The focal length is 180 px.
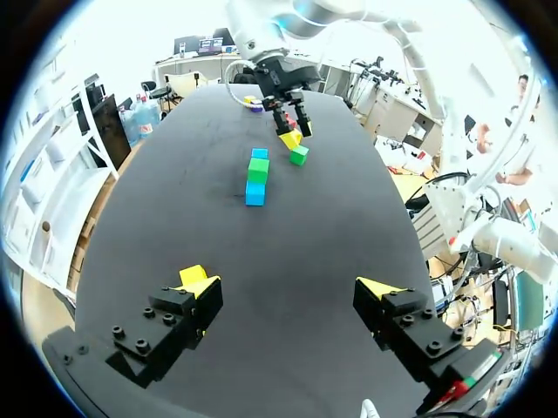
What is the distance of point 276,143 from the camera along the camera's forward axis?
1.390ft

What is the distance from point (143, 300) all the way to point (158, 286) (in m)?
0.037

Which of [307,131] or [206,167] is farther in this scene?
[307,131]

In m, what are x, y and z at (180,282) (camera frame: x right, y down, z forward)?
(-0.150, 0.098, 0.214)

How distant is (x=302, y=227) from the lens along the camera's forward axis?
0.988ft

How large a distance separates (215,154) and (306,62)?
2.734 metres

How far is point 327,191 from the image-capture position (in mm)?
358

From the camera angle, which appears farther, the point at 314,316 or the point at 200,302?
the point at 314,316

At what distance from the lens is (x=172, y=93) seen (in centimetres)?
160.8

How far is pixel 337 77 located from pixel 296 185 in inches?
108.87

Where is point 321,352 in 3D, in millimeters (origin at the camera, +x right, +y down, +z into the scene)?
(46, 187, 192)

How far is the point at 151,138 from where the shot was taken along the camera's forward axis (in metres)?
0.379

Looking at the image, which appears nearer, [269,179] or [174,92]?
[269,179]

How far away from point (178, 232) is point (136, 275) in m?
0.104

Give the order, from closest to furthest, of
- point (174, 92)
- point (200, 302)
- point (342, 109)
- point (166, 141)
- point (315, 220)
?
1. point (200, 302)
2. point (315, 220)
3. point (166, 141)
4. point (342, 109)
5. point (174, 92)

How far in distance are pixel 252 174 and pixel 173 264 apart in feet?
0.610

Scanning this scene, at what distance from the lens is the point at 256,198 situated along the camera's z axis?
11.64 inches

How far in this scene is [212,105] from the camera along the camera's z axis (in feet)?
1.681

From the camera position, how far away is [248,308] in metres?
0.215

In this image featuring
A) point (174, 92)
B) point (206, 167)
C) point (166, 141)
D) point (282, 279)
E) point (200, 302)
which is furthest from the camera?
point (174, 92)

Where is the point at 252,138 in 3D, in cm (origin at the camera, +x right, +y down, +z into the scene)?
(-8.6, -18.7, 42.3)

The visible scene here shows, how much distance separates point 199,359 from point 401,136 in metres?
2.419

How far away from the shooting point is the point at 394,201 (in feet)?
1.254
